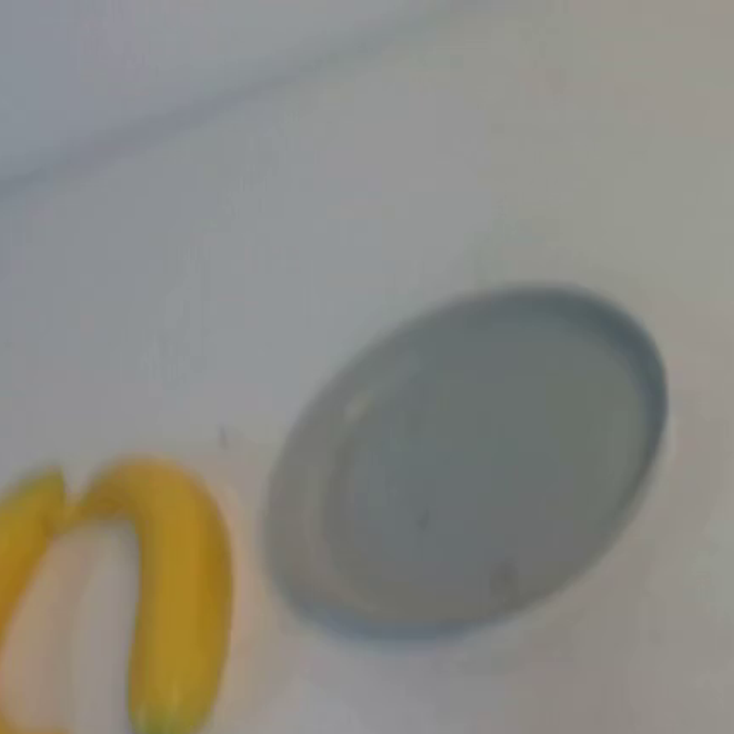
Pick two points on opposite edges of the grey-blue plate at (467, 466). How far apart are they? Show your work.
Physical size ≈ 20.0 cm
Edge pixels: (272, 562), (662, 367)
Apparent size = √((662 − 272)² + (562 − 367)²) = 436 px
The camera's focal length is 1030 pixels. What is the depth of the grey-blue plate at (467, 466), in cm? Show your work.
Distance from the camera = focal length × physical size / apparent size = 1030 × 20.0 / 436 = 47.2 cm
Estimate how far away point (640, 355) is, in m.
0.468
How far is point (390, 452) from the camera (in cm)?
49.8
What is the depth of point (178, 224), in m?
0.781
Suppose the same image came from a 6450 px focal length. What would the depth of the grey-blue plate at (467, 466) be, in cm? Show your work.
Distance from the camera = focal length × physical size / apparent size = 6450 × 20.0 / 436 = 295.9 cm
